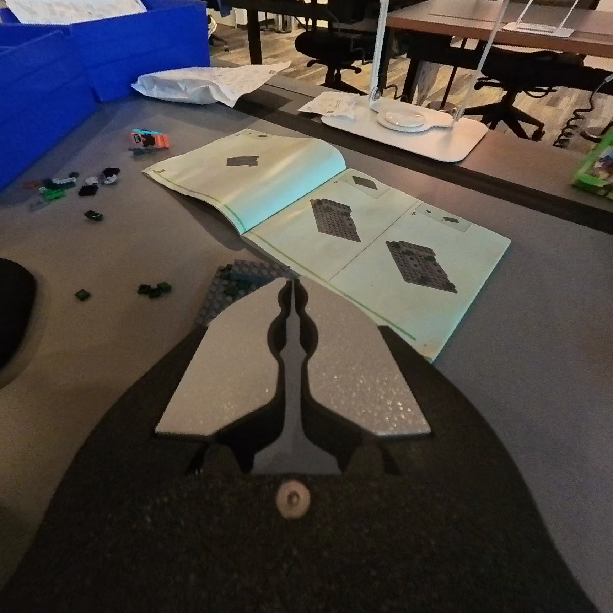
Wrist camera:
### What is the depth value of the spot at pixel (x=129, y=311)? Answer in a sentence.
I'd estimate 22.0 centimeters.

### From where this photo was taken, how far away is the spot at pixel (x=326, y=99)? Answer in a sentence.
The camera is 49.6 centimeters from the spot at pixel (x=326, y=99).

### Is distance camera to the spot at pixel (x=189, y=391) smaller than 5.1 centimeters?
no

### If I drew a straight line from the spot at pixel (x=406, y=389) to the spot at pixel (x=358, y=414), how long would it be? Tell me briefly.
About 1.6 centimeters, straight-line.

### Is it the case that the spot at pixel (x=406, y=389) is closer to the camera than the spot at pixel (x=85, y=401)?
yes

